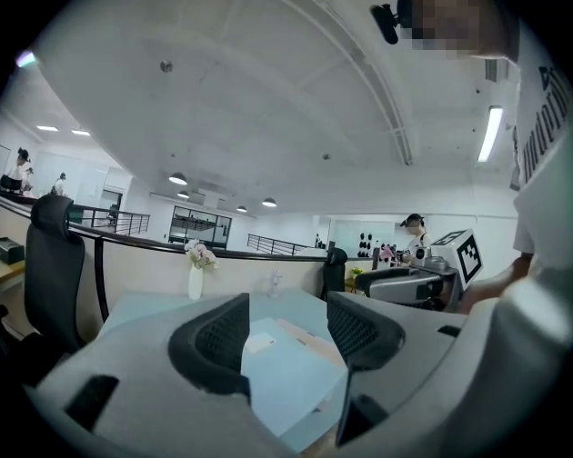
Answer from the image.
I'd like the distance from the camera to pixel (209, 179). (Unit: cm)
Somewhere near 498.4 cm.
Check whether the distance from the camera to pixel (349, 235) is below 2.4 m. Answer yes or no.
no
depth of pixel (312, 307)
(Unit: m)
0.813 m.
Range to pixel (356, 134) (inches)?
Around 94.4 in.
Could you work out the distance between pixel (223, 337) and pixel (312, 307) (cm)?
The distance is about 90.1 cm.
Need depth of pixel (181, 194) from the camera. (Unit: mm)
Approximately 4940 mm.
